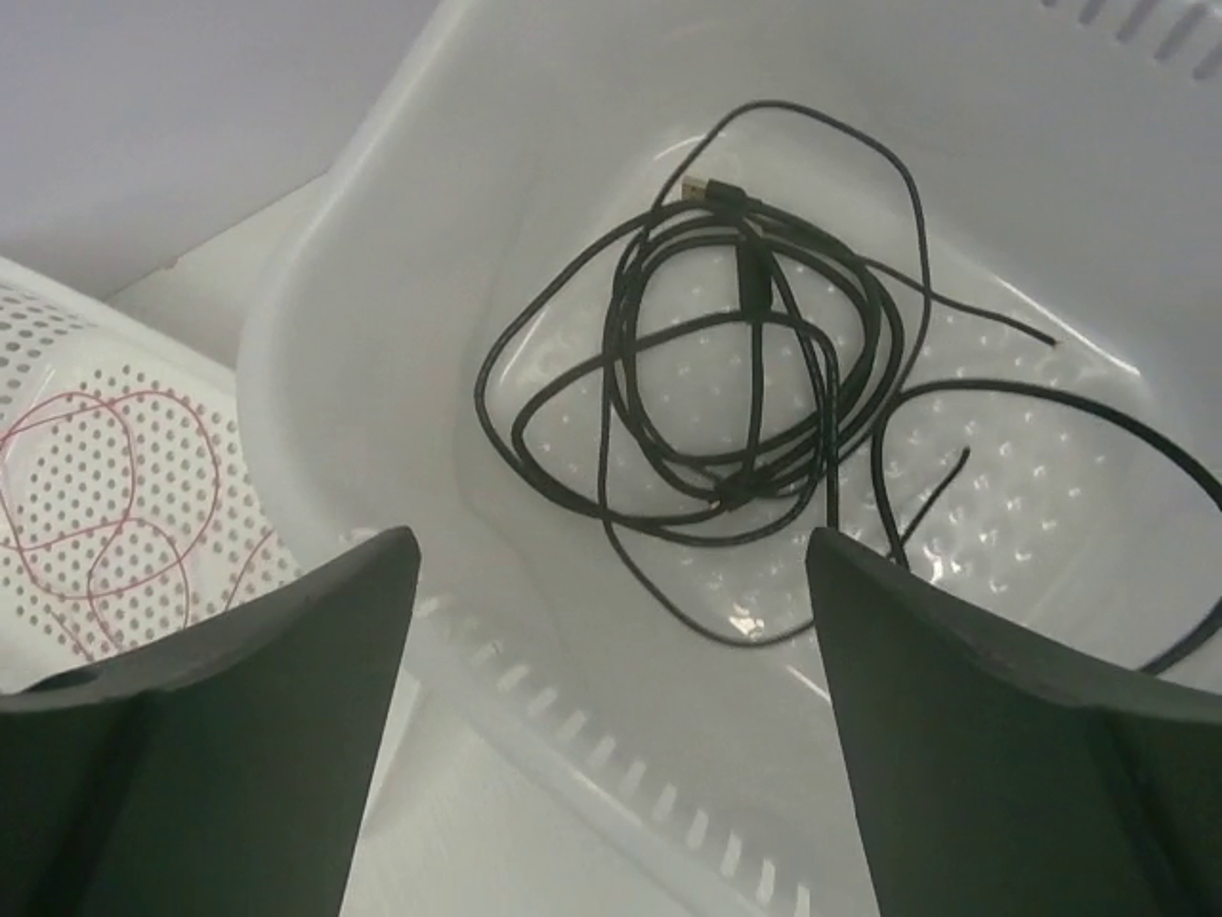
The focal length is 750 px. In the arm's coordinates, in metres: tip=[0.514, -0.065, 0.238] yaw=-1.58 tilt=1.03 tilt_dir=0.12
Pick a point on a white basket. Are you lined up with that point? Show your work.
White basket: pixel (1054, 125)
Spot straight below the gripper: (711, 561)
Error right in the picture: about 0.132 m
Error up in the picture: about 0.147 m
Picture right, in the arm's axes = (cos(yaw), sin(yaw)) = (cos(-1.58), sin(-1.58)) = (-0.009, -1.000)
Picture up, in the arm's axes = (-sin(yaw), cos(yaw)) = (1.000, -0.009)
Move = error right * picture right + error up * picture up = 0.132 * (-0.009, -1.000) + 0.147 * (1.000, -0.009) = (0.146, -0.133) m
New position = tip + move = (0.514, -0.065) + (0.146, -0.133) = (0.660, -0.198) m
Distance to move = sqrt(0.146^2 + (-0.133)^2) = 0.197 m
Lined up (within 0.02 m)? 0.197 >= 0.02, so no
